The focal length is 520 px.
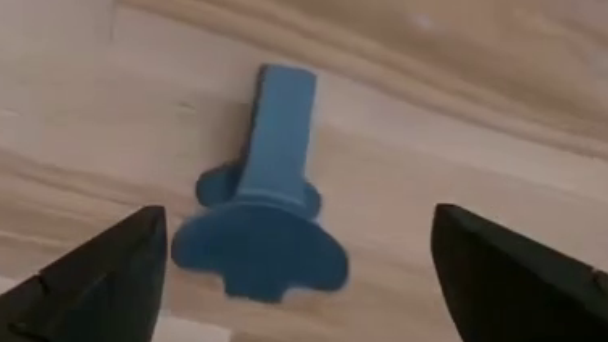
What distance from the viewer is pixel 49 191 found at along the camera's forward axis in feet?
0.507

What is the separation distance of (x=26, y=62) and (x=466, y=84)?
4.57 inches

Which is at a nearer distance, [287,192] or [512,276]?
[512,276]

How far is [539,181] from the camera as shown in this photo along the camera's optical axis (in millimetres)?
155

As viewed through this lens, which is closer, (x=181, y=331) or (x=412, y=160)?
(x=412, y=160)

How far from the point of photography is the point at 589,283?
76mm

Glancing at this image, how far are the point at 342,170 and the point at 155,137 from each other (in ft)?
0.177

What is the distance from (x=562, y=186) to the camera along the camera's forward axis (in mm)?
156

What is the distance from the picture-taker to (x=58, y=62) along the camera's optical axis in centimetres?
13.2

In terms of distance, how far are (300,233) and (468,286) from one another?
0.108 feet

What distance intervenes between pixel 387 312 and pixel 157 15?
0.122 metres

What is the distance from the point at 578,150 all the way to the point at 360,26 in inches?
2.78

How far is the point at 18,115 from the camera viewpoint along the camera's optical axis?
0.140m

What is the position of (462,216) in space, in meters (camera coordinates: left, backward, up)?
(-0.029, -0.102, -0.008)

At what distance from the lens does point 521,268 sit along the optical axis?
0.267 ft

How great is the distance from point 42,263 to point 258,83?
0.100 metres

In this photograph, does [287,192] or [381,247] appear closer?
[287,192]

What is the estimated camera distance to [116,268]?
0.076 meters

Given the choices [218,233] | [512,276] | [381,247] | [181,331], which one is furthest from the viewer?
[181,331]

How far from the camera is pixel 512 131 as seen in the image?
146mm

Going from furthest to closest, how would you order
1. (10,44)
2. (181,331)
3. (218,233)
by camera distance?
1. (181,331)
2. (10,44)
3. (218,233)

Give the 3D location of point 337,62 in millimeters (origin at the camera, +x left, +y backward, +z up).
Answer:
(-8, -134, 28)

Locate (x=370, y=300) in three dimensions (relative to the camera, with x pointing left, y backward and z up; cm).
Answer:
(-2.1, -18.0, -4.3)
